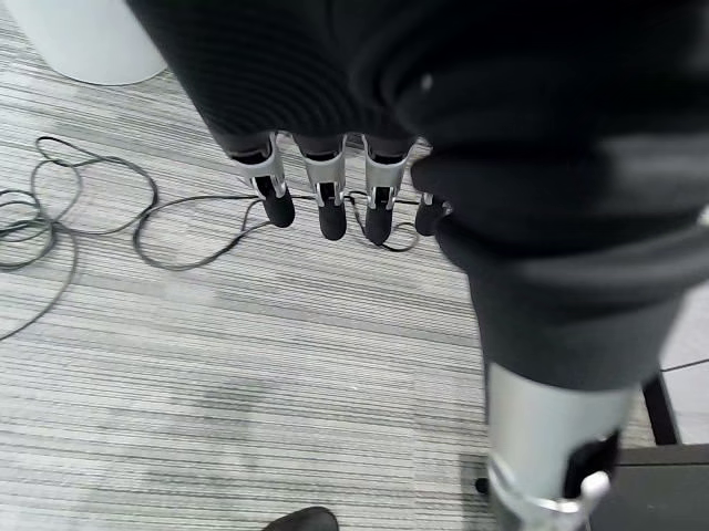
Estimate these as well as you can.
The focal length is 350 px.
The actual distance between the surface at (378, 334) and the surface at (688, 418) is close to 0.669 m.
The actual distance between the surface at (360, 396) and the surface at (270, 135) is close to 0.541 m.
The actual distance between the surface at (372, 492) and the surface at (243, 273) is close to 0.421 m.
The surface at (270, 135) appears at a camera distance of 0.100 m.
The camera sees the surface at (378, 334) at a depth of 0.641 m.
